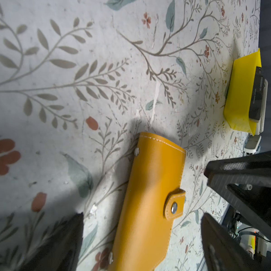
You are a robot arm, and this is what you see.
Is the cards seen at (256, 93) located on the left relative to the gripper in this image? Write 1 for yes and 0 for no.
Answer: 0
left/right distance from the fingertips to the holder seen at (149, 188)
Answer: right 7 millimetres
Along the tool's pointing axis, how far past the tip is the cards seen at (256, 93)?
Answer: approx. 219 millimetres
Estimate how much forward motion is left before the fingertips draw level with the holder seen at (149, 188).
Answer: approx. 24 millimetres
